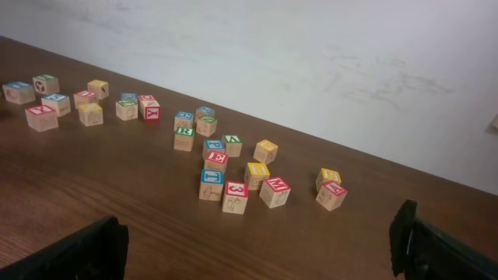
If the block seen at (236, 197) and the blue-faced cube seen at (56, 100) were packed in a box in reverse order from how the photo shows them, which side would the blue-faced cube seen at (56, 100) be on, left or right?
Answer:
right
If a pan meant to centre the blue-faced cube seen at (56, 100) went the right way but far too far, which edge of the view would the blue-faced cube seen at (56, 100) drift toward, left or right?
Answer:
right
